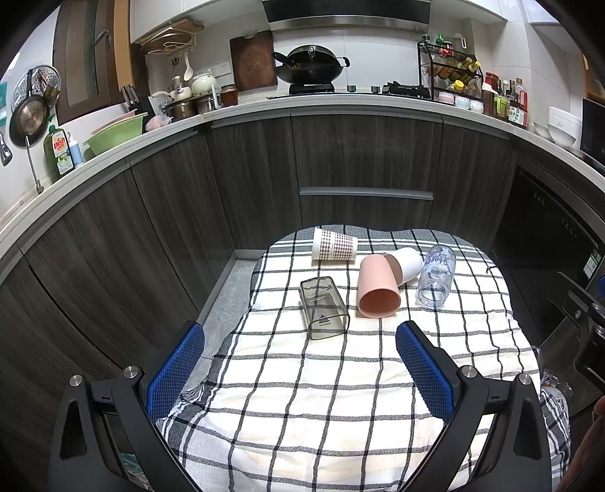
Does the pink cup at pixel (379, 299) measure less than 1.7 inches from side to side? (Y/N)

N

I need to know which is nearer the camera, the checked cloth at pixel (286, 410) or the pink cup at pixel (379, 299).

The checked cloth

